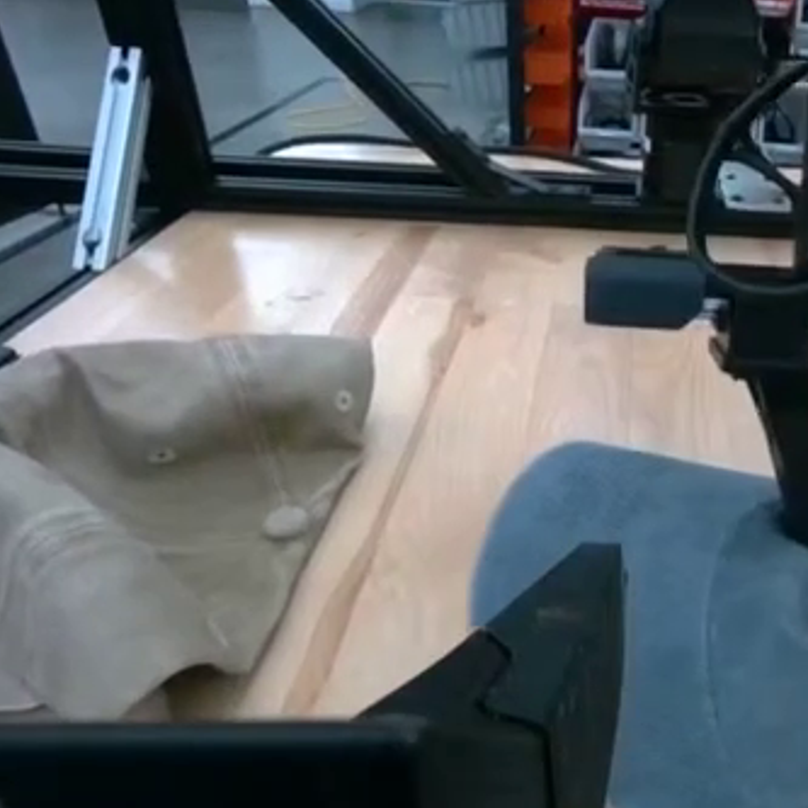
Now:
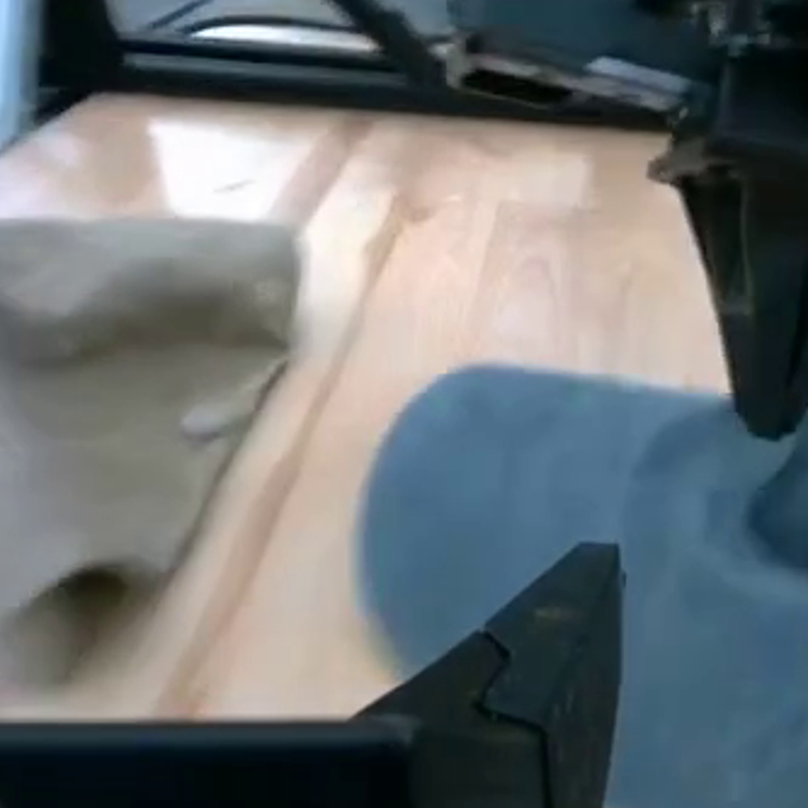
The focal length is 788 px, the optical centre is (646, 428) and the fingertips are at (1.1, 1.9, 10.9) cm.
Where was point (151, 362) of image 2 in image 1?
[237, 469]
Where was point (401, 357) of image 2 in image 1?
[462, 456]
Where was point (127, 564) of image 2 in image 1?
[215, 658]
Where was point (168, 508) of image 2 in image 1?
[253, 605]
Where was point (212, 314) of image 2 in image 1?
[292, 422]
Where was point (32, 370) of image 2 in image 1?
[133, 478]
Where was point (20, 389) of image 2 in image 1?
[122, 496]
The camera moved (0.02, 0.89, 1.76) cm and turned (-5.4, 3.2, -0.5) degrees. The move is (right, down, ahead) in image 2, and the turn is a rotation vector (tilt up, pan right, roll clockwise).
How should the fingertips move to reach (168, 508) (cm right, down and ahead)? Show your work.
Same point in image 1: (253, 605)
Lens distortion: small
Without the rotation = (253, 605) rotated by (5.4, -3.2, 0.5) degrees = (202, 529)
Shift in x = 202 - 168 = 34 px
Pixels from centre = 202 - 646 = -444 px
Depth = (focal length * move right - pixels from centre * move ahead) / shift = (788 * 0.02 - (-444) * 1.76) / 34 = (15.76 - (-781.44)) / 34 = 797.2 / 34 = 23.4 cm
Right of the camera = (x - centre x) * depth / focal length = (168 - 646) * 23.4 / 788 = -14.2 cm
Down from the camera = (y - centre y) * depth / focal length = (508 - 428) * 23.4 / 788 = 2.4 cm
From the fingertips = (right, down, depth) - fingertips = (-14.2, 2.4, 23.4) - (1.1, 1.9, 10.9) = (-15.3, 0.5, 12.5) cm
If I closed now, would that point be between the fingertips? no
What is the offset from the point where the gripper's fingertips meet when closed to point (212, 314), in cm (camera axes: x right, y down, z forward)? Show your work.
Same point in image 1: (292, 422)
Lens distortion: small
Without the rotation = (292, 422) rotated by (5.4, -3.2, 0.5) degrees = (236, 343)
Shift in y = 343 - 314 = 29 px
Pixels from centre = 343 - 428 = -85 px
Depth = (focal length * move down - pixels from centre * move ahead) / shift = (788 * 0.89 - (-85) * 1.76) / 29 = (701.32 - (-149.6)) / 29 = 850.92 / 29 = 29.3 cm
Right of the camera ~ -16.3 cm
Down from the camera ~ -4.3 cm
From the fingertips = (right, down, depth) - fingertips = (-16.3, -4.3, 29.3) - (1.1, 1.9, 10.9) = (-17.4, -6.2, 18.4) cm
If I closed now, would that point be between the fingertips? no
